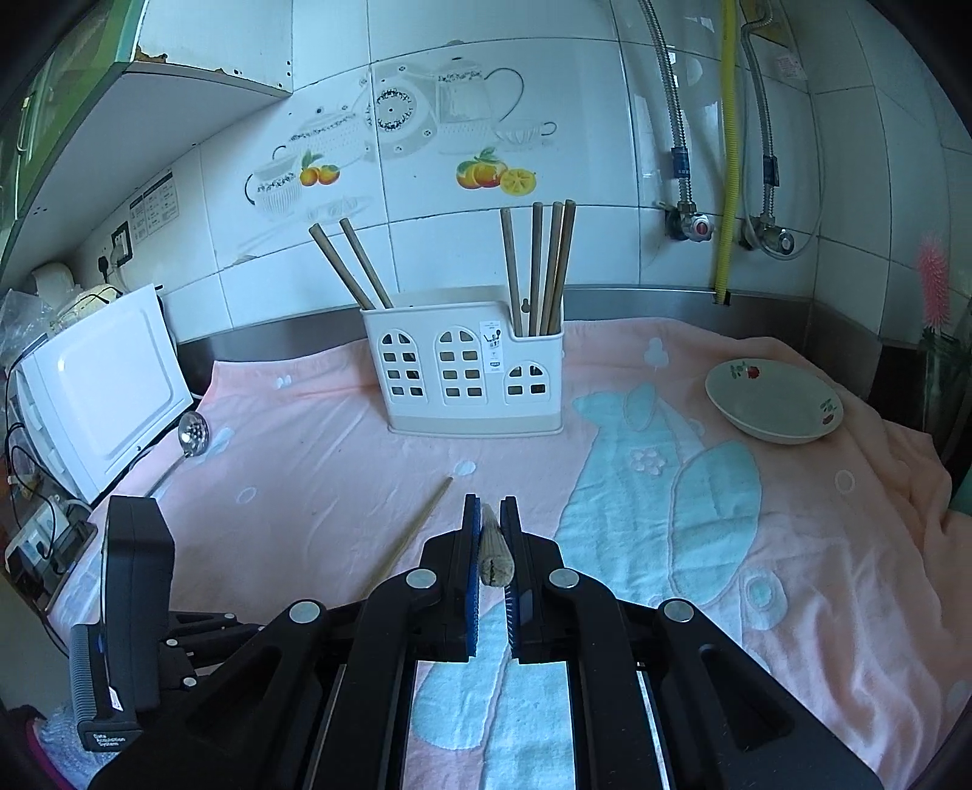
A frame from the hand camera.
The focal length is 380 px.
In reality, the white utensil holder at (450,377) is 188 mm wide.
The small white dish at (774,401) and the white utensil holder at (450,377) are 391 mm apart.
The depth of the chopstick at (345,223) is 275 mm.
